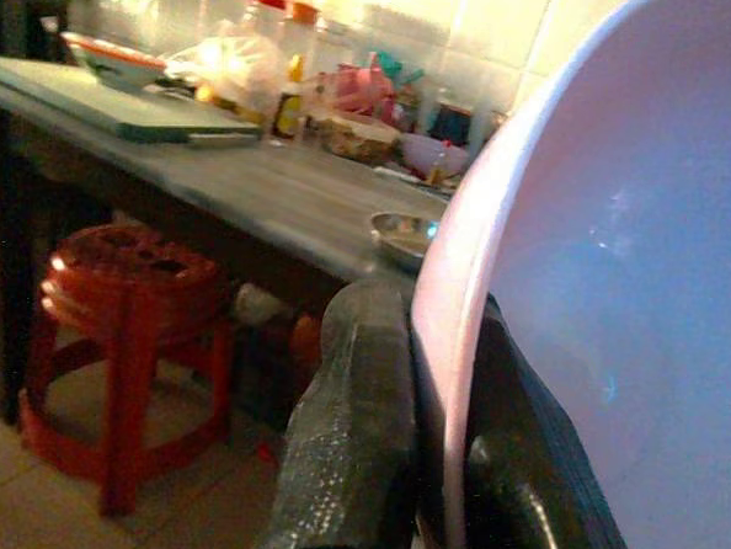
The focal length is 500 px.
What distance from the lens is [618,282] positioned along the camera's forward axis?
13.0cm

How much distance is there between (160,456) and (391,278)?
2.114 feet

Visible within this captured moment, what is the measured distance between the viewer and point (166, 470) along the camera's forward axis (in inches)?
34.57

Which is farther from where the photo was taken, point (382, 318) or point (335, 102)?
point (335, 102)

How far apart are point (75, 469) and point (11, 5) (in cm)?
96.6

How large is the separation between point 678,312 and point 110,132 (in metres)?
0.651

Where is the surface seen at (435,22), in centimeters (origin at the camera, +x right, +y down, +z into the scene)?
(13.8, -50.0, 98.1)

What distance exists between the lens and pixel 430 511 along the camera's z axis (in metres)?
0.063

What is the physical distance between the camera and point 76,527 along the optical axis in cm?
83.6

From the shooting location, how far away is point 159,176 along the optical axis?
518 mm

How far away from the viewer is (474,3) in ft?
3.095

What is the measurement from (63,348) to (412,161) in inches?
29.21

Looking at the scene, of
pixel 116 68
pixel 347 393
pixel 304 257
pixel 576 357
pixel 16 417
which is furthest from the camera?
pixel 16 417

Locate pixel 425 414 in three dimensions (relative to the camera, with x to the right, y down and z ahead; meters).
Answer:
(0.008, 0.018, 0.065)

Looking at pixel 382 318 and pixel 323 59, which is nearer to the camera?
pixel 382 318

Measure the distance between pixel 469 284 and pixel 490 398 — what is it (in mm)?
14

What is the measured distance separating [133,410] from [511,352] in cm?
85.7

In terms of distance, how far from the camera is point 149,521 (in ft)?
2.840

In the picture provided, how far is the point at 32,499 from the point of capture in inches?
33.74

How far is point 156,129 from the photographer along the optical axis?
0.640 metres

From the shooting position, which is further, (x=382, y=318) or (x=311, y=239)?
(x=311, y=239)

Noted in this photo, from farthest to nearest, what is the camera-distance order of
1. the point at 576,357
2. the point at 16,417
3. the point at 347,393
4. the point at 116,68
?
the point at 16,417 > the point at 116,68 > the point at 576,357 > the point at 347,393

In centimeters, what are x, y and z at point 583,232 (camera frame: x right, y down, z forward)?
(5.5, -1.1, 12.4)
